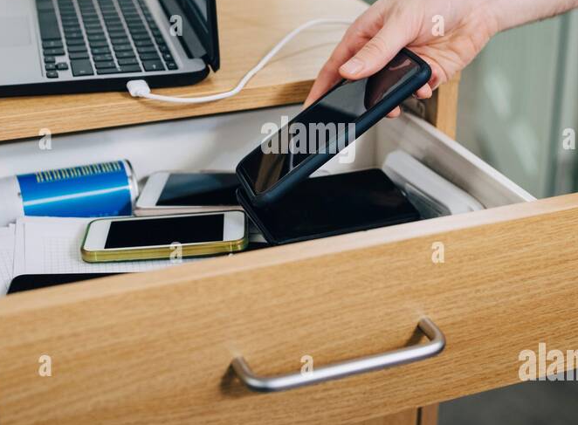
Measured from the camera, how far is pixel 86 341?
0.50 meters

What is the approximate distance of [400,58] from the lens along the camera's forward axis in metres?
0.68

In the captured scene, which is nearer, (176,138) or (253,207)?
(253,207)

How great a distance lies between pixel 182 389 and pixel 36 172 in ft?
1.00

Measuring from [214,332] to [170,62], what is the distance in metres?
0.29

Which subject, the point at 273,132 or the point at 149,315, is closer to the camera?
the point at 149,315

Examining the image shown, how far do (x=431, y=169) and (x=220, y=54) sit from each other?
206 mm

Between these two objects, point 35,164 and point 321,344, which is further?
point 35,164

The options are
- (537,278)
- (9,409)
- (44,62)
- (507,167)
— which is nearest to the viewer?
(9,409)

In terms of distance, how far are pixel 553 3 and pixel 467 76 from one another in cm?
168

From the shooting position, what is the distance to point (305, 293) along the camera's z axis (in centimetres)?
54

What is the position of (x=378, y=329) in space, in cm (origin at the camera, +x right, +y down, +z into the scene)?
(6, 7, 57)

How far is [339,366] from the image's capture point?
0.55m

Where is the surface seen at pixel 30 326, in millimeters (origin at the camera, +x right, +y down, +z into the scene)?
(-133, 59, 481)

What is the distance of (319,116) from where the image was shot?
0.67 m

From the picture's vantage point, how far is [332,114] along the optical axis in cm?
66

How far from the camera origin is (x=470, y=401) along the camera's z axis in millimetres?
1567

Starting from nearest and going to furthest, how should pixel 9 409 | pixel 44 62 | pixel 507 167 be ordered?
pixel 9 409 → pixel 44 62 → pixel 507 167

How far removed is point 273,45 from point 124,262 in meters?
0.26

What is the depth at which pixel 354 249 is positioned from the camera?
54 cm

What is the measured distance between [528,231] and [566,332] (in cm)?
10

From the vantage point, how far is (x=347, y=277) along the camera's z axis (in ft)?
1.78

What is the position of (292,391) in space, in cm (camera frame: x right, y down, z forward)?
(0, 11, 57)
